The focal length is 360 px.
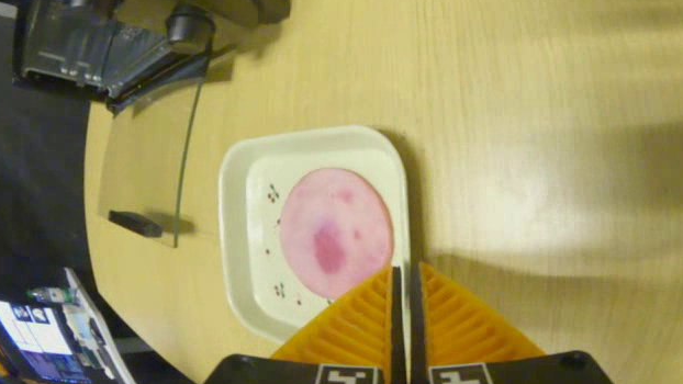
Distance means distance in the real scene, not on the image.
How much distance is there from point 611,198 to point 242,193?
0.23m

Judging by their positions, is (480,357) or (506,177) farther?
(506,177)

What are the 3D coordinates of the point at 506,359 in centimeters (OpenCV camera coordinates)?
(4.2, 5.6, 8.1)

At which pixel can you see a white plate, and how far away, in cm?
(242, 213), 25.6 cm

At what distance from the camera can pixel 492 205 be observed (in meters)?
0.15

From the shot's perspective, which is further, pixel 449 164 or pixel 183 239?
pixel 183 239

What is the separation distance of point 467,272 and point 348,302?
0.227 ft

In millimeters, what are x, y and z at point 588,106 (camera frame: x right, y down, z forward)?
(107, -39, 123)

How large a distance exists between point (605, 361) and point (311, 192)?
7.79 inches

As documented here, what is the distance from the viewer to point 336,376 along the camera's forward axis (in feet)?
0.25

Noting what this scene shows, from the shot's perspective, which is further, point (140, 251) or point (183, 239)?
point (140, 251)

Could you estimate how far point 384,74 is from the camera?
18.7cm

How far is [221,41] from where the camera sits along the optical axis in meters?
0.23

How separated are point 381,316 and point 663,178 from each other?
13.2cm

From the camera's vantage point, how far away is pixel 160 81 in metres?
0.30

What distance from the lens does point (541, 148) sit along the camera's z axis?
0.14 metres

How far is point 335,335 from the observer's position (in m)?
0.10

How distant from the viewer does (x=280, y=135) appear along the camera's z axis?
0.22 m
